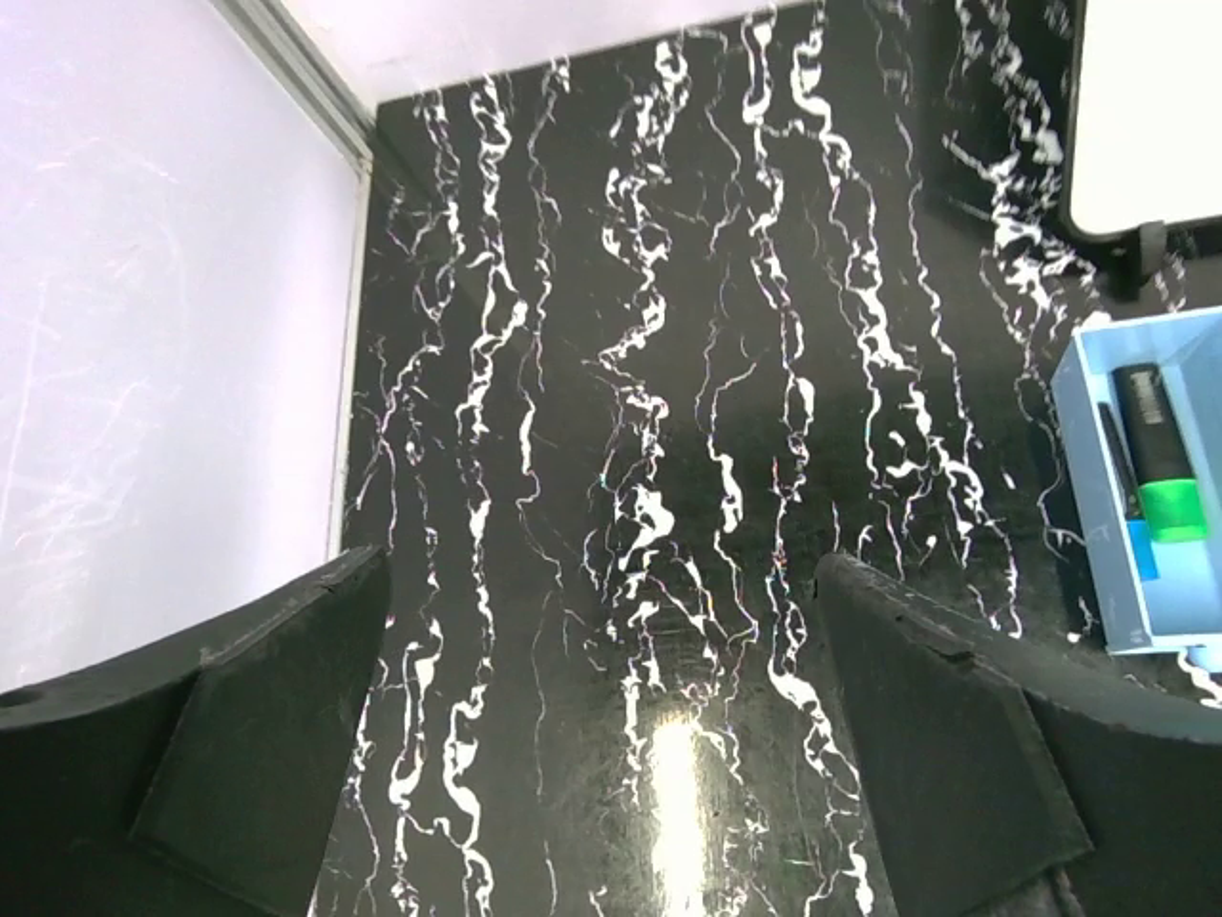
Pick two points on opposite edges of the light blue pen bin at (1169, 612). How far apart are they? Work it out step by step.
True size ≈ 17.3 cm
Edge pixels: (1137, 319), (1137, 652)
Size in the image = 652 - 319 = 333 px
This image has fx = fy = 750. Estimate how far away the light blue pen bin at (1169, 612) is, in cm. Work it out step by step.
Depth = focal length · true size / size in the image = 750 · 17.3 / 333 = 39.0 cm
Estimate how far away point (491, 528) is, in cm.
52.7
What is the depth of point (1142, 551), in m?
0.406
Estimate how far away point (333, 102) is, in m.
0.638
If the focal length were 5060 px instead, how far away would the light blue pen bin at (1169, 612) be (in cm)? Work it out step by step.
Depth = focal length · true size / size in the image = 5060 · 17.3 / 333 = 262.9 cm
